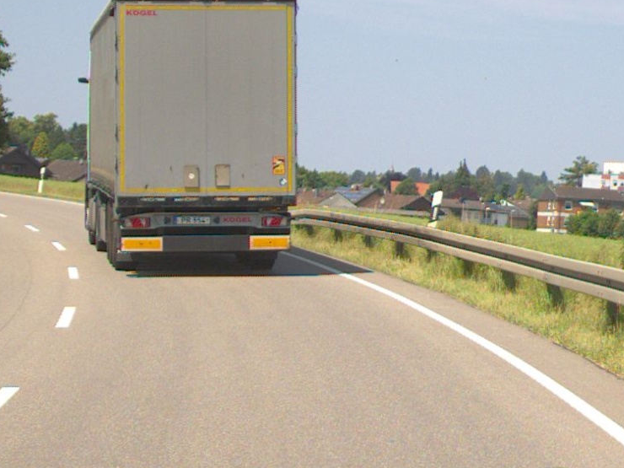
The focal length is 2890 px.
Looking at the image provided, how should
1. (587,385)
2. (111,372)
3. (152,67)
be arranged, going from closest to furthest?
(587,385) → (111,372) → (152,67)

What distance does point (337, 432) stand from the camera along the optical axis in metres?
17.3

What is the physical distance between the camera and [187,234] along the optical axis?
39909mm

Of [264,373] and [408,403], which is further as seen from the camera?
[264,373]

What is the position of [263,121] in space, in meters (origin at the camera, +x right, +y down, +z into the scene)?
(-0.67, -1.53, 39.85)

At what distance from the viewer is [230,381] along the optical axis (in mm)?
21329

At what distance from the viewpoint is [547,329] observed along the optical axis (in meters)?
27.8

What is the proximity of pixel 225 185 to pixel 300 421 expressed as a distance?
2199 centimetres

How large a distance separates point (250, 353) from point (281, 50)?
15896mm

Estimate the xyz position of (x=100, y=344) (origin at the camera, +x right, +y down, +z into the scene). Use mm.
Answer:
(-1884, 982, 25923)

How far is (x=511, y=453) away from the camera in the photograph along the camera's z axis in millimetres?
15887

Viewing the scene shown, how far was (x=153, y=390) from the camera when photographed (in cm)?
2037

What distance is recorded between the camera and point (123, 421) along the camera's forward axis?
18.2 metres

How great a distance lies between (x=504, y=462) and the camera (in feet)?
50.2

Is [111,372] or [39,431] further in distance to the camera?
[111,372]

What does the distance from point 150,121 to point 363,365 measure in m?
17.1

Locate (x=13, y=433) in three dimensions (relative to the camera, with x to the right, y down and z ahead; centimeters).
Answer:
(-177, 118, 1732)

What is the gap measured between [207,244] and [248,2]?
3.35m

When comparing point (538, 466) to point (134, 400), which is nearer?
point (538, 466)

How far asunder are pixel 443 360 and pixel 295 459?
7.83m

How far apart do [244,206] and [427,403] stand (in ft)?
79.4

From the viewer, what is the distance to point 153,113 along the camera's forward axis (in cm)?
3939

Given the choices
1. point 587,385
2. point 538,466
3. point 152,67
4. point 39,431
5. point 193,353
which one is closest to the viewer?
point 538,466
